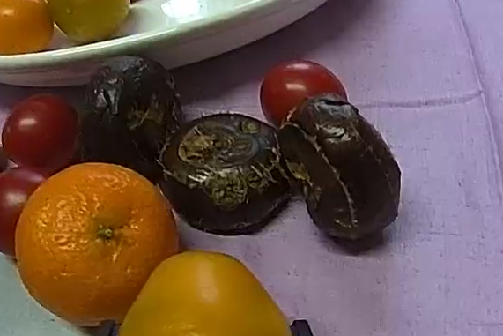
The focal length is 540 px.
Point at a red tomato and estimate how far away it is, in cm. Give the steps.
Position in the image: (292, 81)
Edge pixels: (261, 102), (332, 73)
Span in the image = sqrt((332 - 261)**2 + (102 - 73)**2) = 77 px
Physical span ~ 2.6 cm
Distance from the camera = focal length * physical span / span in the image = 540 * 2.6 / 77 = 18.2 cm
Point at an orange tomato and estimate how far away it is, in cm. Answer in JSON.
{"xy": [18, 26], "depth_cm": 23.4}
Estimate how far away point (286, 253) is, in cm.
16.1
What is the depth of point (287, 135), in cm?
15.4
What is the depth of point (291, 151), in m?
0.155
